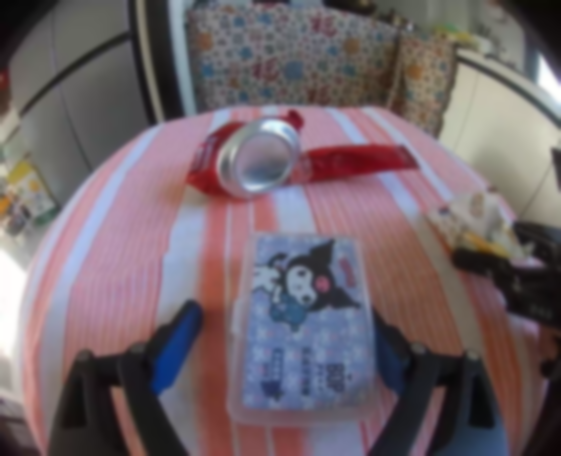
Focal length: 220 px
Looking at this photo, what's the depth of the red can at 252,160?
Approximately 14.0 cm.
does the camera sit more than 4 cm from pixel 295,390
Yes.
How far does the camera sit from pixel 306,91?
Approximately 79.0 cm.
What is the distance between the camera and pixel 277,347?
Approximately 7.6 cm.
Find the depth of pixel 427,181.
Approximately 19.8 cm.
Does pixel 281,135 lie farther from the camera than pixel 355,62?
No.
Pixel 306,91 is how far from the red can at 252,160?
Approximately 90.3 cm.
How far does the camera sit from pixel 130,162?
Approximately 22.2 cm.
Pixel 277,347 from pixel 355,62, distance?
Approximately 109.9 cm.
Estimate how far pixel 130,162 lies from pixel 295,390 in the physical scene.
Approximately 29.6 cm.
